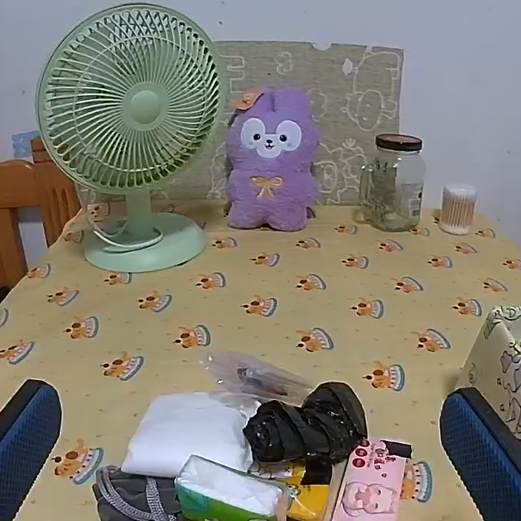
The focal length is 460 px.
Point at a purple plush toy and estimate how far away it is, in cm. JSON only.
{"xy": [270, 137], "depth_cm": 66.5}
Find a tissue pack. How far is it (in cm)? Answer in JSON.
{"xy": [233, 513], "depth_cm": 19.5}
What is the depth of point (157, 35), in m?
0.444
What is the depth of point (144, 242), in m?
0.591
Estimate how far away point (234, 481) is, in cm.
20.7
